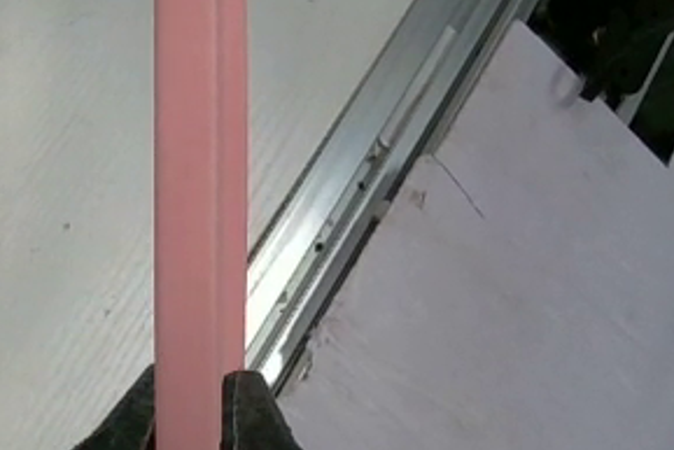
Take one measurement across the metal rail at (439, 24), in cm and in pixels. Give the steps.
Physical size ≈ 4.7 cm
Edge pixels: (410, 5), (488, 56)
Size in pixels = √((488 - 410)² + (56 - 5)²) = 93 px
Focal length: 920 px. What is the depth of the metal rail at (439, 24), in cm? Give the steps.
Distance from the camera = focal length · physical size / size in pixels = 920 · 4.7 / 93 = 46.5 cm
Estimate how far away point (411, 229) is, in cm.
42.3
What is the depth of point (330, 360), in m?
0.403
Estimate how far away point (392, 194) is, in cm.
42.5
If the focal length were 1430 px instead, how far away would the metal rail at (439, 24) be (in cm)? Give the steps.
Distance from the camera = focal length · physical size / size in pixels = 1430 · 4.7 / 93 = 72.3 cm
